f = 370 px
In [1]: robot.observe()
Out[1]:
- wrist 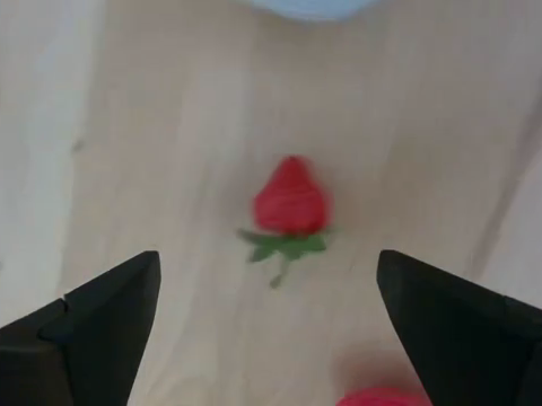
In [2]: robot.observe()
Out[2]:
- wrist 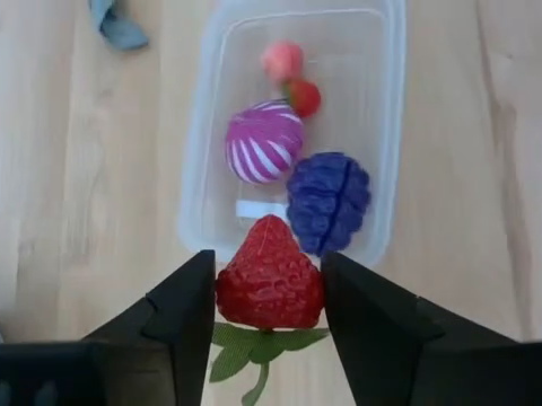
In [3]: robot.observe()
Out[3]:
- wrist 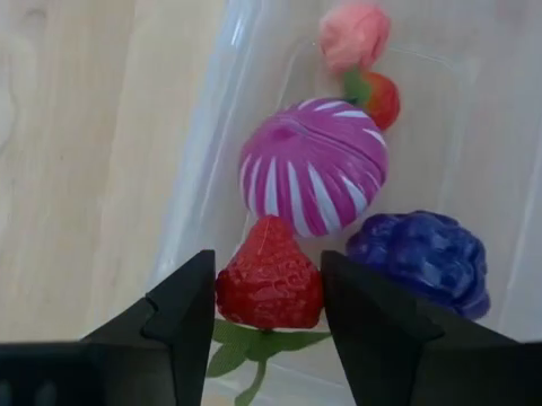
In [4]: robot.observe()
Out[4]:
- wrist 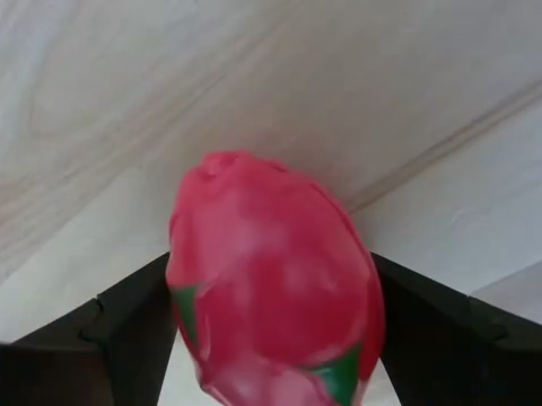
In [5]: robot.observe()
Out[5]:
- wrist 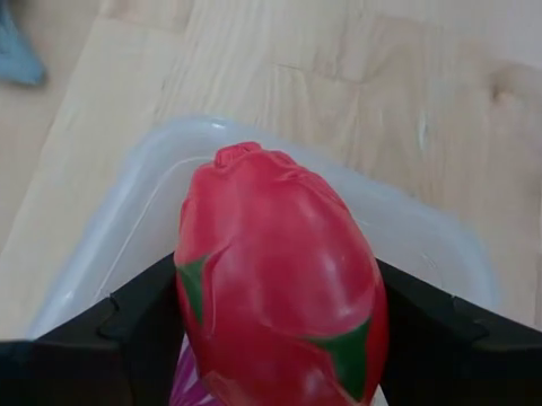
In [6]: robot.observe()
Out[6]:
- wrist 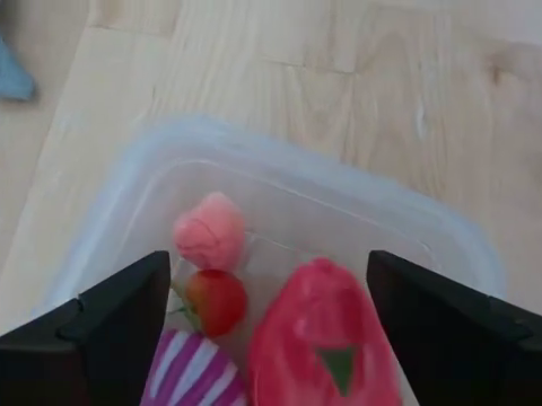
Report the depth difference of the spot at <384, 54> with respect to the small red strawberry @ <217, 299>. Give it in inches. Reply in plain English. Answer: The spot at <384, 54> sits 2.1 inches further back.
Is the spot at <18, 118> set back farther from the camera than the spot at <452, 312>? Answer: Yes
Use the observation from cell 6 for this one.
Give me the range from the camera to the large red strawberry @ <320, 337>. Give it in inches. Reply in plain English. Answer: 4.8 inches from the camera.
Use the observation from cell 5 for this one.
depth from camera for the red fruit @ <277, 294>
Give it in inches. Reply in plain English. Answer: 2.8 inches.
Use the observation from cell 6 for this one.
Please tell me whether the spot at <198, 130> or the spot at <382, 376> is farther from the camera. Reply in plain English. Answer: It would be the spot at <198, 130>.
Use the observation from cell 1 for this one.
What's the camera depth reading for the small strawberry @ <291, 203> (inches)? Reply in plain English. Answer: The camera is 6.1 inches from the small strawberry @ <291, 203>.
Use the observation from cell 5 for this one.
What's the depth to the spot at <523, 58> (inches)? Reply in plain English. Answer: 7.9 inches from the camera.
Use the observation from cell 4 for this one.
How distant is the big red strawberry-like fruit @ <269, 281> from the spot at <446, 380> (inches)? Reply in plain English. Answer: Around 1.5 inches, point to point.
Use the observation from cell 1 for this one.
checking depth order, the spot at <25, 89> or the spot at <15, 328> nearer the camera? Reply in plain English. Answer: The closer one is the spot at <15, 328>.
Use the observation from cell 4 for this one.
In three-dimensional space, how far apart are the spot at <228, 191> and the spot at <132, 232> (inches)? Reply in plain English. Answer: Looks like 1.9 inches.
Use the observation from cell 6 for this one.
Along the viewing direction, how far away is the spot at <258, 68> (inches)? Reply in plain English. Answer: Somewhere near 7.0 inches.
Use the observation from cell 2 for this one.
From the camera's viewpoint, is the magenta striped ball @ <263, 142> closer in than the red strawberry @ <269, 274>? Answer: No
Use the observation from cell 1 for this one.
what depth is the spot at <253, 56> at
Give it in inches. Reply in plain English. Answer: That's 6.2 inches.
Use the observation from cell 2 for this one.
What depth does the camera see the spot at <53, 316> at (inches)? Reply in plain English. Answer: It's 11.2 inches away.
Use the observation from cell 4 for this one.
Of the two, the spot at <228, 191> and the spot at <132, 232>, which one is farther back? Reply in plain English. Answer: It would be the spot at <132, 232>.
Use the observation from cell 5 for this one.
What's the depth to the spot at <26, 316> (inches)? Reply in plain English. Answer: Around 5.6 inches.
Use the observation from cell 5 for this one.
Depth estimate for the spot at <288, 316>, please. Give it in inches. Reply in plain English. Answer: 2.7 inches, roughly.
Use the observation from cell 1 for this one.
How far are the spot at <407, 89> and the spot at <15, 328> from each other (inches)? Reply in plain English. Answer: approx 6.1 inches
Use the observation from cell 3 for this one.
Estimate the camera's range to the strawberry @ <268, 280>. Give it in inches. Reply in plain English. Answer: Roughly 3.9 inches.
